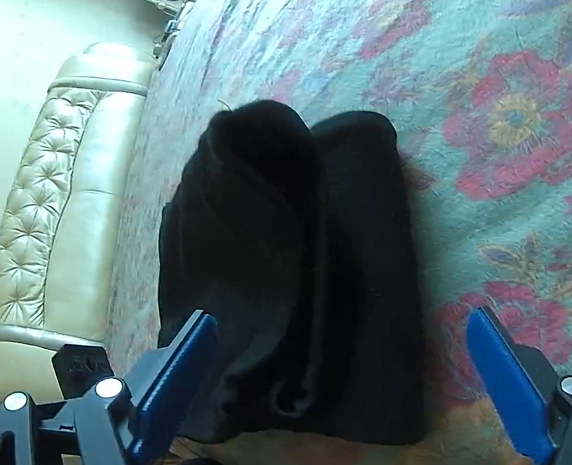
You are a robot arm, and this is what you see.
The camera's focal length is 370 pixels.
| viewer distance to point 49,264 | 130 centimeters |
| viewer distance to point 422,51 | 18 centimeters |
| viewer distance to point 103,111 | 161 centimeters |
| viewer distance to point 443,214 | 15 centimeters |
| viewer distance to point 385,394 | 15 centimeters |
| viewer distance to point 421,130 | 17 centimeters |
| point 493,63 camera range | 14 centimeters |
